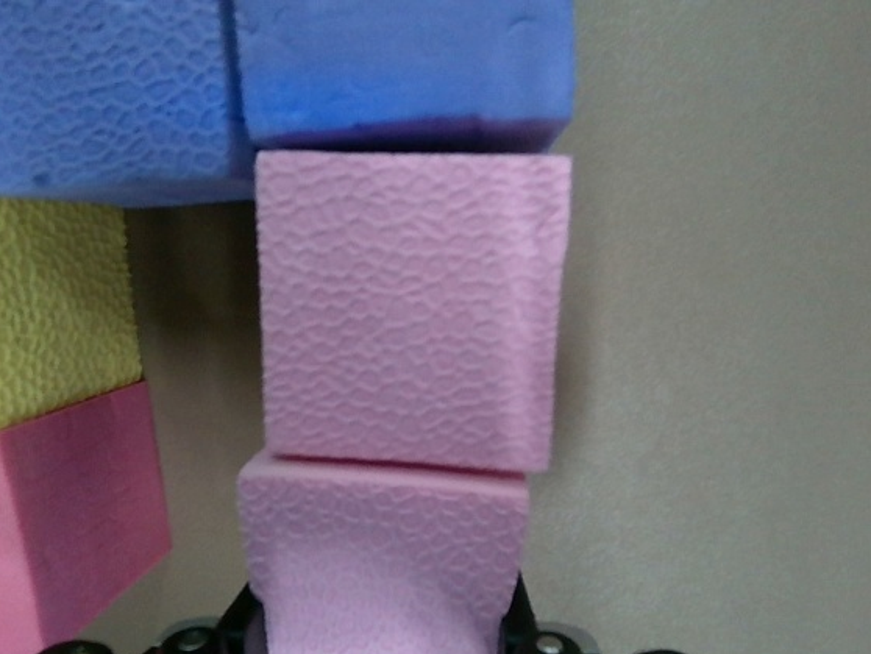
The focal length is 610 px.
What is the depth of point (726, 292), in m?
0.17
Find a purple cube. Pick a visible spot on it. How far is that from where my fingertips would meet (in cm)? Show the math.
Where the fingertips would meet: at (389, 610), depth ≈ 16.4 cm
Purple cube: at (398, 71), depth ≈ 10.8 cm
Forward = object depth − fingertip depth = 10.8 − 16.4 = -5.6 cm
Right of the fingertips ≈ 0.5 cm
Down from the fingertips ≈ -11.8 cm
Straight-line distance = √(forward² + right² + down²) = √((-5.6)² + 0.5² + (-11.8)²) = 13.1 cm
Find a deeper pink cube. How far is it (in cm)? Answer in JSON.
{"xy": [25, 522], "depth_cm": 14.3}
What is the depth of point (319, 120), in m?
0.11
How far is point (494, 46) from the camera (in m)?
0.11
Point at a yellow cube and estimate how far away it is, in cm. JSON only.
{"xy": [17, 297], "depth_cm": 14.4}
